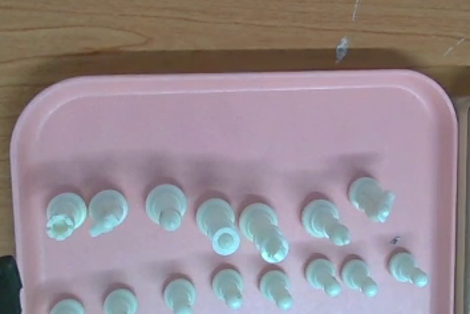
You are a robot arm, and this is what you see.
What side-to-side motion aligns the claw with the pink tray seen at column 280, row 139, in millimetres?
right by 11
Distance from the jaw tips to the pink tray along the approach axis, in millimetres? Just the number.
160
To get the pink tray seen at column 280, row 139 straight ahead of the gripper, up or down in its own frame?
down
